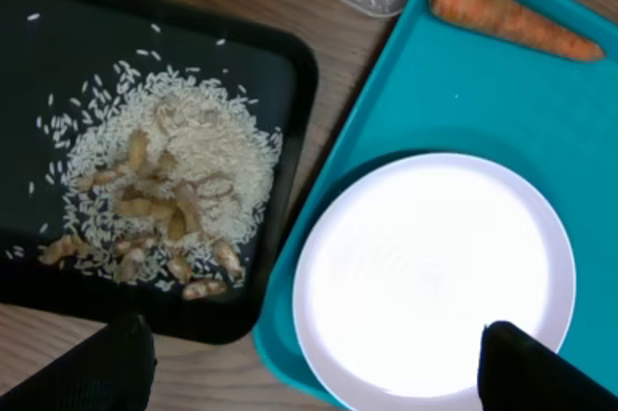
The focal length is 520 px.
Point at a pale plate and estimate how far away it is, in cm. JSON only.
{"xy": [436, 258], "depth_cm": 34.6}
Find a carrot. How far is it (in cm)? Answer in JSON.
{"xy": [474, 7], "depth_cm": 30.8}
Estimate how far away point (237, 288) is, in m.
0.340
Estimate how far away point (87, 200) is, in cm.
32.3
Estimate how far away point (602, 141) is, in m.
0.353
